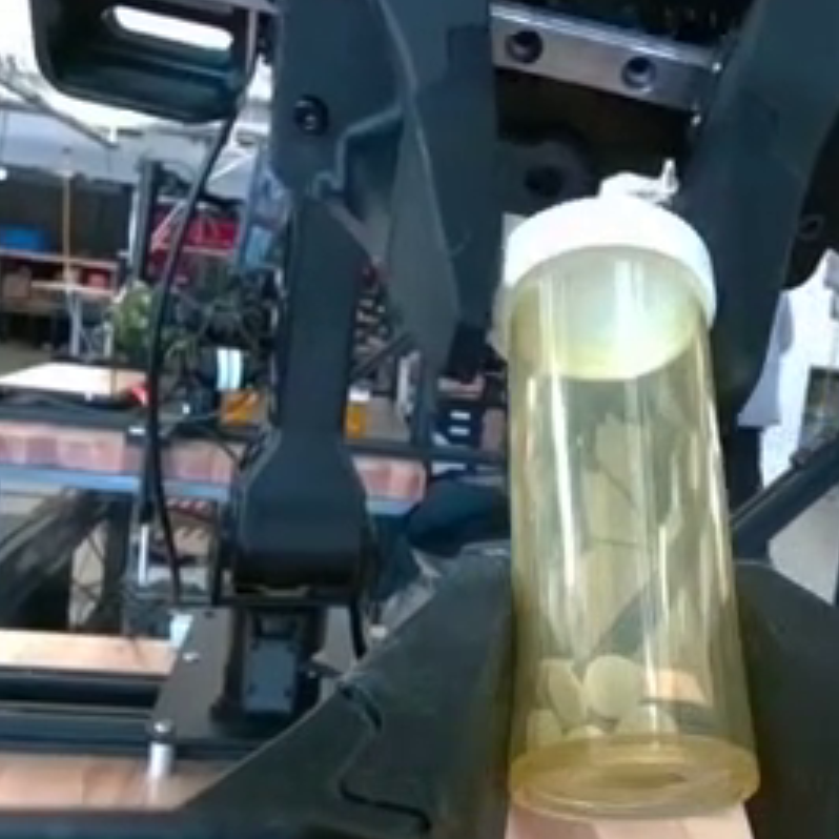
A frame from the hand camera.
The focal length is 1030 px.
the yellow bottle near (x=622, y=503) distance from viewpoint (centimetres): 10
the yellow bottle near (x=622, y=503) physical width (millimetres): 22
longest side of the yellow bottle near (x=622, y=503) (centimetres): 7
